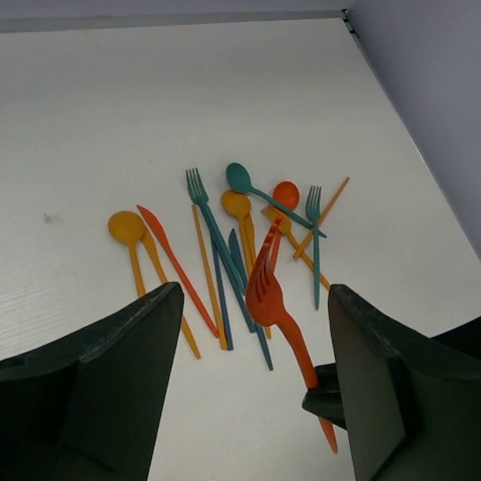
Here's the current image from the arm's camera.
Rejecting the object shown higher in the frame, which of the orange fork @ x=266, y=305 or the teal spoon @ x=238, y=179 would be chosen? The orange fork.
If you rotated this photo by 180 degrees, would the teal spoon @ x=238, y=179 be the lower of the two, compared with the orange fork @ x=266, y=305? Yes.
